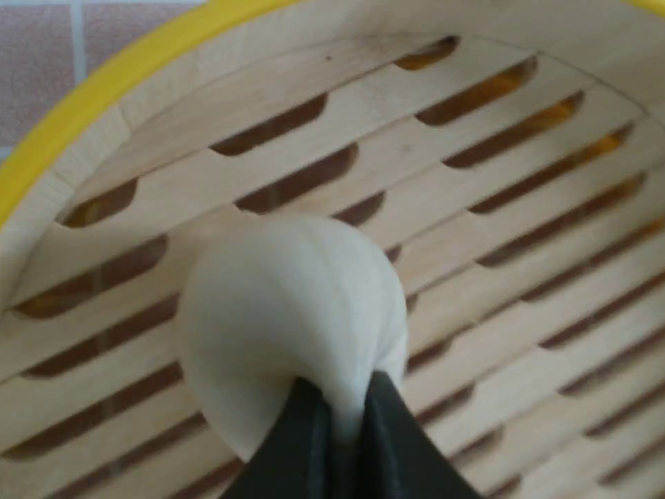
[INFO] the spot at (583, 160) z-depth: 165 mm
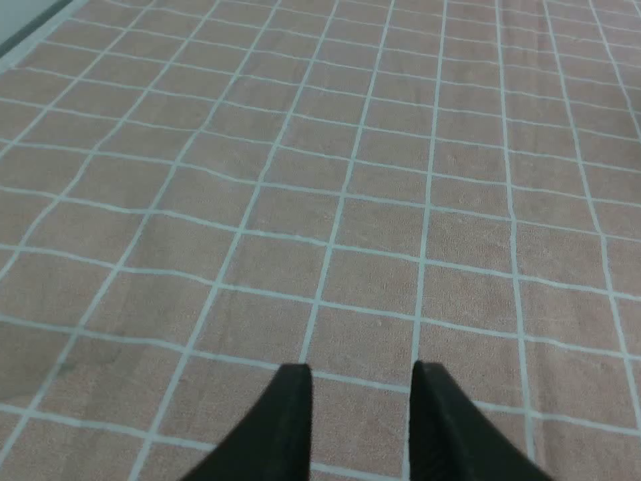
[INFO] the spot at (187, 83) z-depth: 422 mm
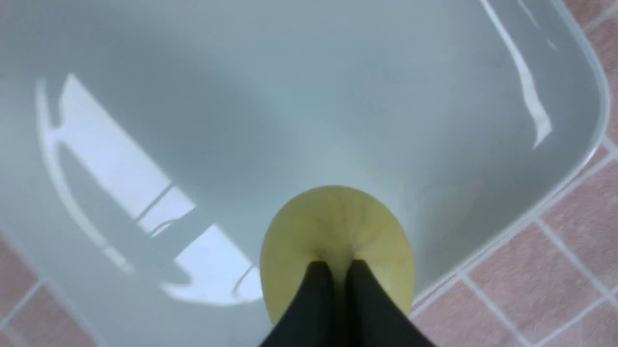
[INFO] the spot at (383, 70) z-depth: 200 mm
